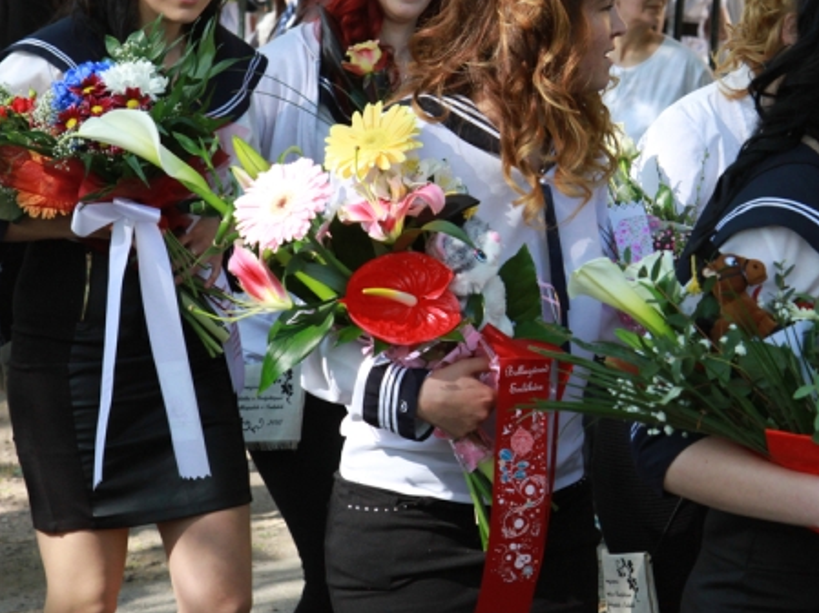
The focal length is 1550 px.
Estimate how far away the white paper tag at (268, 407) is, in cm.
402.7
